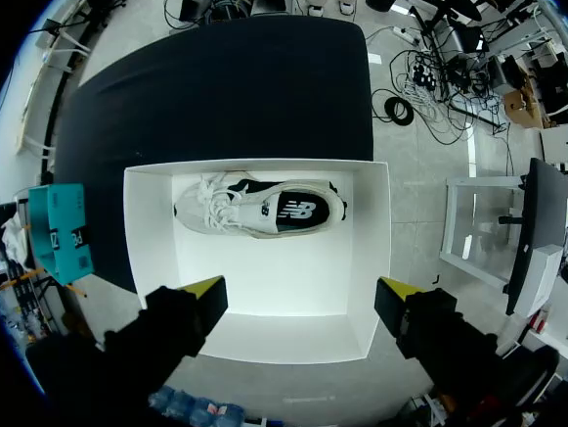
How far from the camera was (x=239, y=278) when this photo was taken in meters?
0.393

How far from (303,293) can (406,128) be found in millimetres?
1191

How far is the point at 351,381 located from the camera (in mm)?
1282

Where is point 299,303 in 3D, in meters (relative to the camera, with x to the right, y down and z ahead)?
(0.030, 0.183, 0.392)

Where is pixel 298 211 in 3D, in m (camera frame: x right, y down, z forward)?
(0.024, -0.004, 0.330)

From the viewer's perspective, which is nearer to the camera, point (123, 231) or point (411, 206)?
point (123, 231)

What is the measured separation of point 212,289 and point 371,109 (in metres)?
0.406

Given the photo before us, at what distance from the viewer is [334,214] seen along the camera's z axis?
26.8cm

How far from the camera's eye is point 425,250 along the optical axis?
1.120m

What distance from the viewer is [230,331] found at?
344mm

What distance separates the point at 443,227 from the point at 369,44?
4.541 ft

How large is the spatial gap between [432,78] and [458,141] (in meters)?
0.496

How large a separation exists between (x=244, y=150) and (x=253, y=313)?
333 mm

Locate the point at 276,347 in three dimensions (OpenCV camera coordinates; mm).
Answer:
(-18, 234, 307)

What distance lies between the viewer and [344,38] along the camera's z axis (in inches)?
12.76

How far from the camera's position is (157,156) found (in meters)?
0.381

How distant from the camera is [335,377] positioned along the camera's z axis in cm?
128.1

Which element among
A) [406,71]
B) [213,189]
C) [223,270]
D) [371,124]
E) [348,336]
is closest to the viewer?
[213,189]

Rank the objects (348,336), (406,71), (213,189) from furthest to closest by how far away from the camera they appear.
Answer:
(406,71) → (348,336) → (213,189)

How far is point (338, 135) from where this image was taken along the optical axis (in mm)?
354

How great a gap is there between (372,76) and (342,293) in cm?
129.5

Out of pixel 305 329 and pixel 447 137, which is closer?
pixel 305 329

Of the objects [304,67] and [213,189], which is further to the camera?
[304,67]
